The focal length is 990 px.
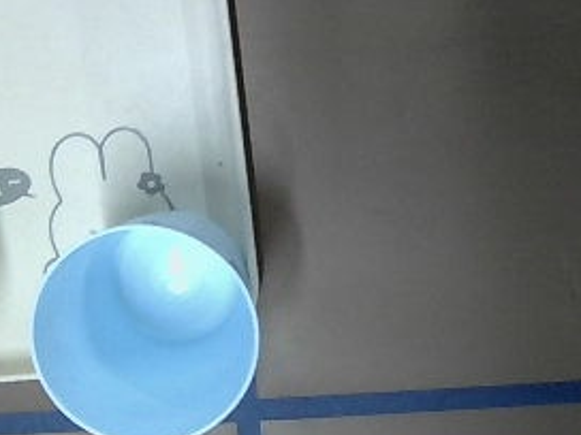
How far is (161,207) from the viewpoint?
409mm

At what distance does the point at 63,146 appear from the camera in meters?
0.404

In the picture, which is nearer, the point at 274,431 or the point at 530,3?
the point at 530,3

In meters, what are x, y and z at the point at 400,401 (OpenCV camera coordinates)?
(0.047, 0.079, 0.423)

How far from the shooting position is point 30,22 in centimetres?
39.5

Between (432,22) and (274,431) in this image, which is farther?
(274,431)

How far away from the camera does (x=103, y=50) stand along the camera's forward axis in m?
0.396

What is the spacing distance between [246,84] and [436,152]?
0.082 metres

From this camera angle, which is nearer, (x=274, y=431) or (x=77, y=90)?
(x=77, y=90)

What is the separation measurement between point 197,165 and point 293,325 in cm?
7.9

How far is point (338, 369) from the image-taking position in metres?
0.422

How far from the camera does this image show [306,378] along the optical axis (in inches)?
16.67

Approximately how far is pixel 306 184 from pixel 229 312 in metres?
0.062

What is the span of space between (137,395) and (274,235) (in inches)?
3.49

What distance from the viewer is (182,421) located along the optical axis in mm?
348

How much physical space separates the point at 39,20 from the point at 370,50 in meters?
0.133

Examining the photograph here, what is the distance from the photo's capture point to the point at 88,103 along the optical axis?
401mm

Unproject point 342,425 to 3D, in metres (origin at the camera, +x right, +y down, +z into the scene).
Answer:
(0.022, 0.089, 0.426)

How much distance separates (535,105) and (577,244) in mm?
61

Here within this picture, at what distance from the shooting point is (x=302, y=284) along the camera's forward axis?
0.416 metres

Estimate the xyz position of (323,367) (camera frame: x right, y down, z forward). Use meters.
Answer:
(0.014, 0.064, 0.422)
